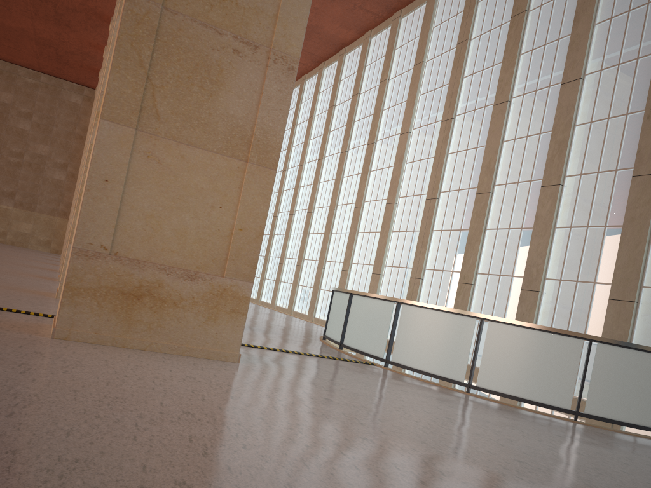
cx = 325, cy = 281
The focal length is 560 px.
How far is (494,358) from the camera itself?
39.5 feet

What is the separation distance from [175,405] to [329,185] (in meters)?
29.4

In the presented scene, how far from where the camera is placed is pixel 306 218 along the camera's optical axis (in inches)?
1439

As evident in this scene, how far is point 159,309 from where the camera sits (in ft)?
30.9

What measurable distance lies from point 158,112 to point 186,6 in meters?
1.83

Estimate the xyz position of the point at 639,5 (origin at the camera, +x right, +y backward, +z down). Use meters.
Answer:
(9.37, -16.80, -8.23)

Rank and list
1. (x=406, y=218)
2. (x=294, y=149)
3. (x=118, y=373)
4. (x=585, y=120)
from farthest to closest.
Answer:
(x=294, y=149)
(x=406, y=218)
(x=585, y=120)
(x=118, y=373)

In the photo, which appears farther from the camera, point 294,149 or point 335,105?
point 294,149

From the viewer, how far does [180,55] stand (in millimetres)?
9323

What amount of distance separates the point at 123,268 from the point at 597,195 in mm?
13975

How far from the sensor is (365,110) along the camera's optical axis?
32.2 m

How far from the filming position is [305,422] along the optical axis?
6.61 metres

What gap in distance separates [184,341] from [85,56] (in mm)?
47308

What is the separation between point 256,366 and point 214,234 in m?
2.47

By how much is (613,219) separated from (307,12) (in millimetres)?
10952

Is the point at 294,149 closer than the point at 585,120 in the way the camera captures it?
No

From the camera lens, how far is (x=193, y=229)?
9.61 meters

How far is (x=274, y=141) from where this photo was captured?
397 inches

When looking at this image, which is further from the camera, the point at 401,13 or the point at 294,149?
the point at 294,149

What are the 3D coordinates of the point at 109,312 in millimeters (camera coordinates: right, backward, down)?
(-3499, -9094, 519)

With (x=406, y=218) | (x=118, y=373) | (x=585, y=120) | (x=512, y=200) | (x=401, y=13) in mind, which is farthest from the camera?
(x=401, y=13)

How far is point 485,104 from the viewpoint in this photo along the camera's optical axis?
22.4m

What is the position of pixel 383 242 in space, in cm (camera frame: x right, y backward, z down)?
(281, -2721, -186)
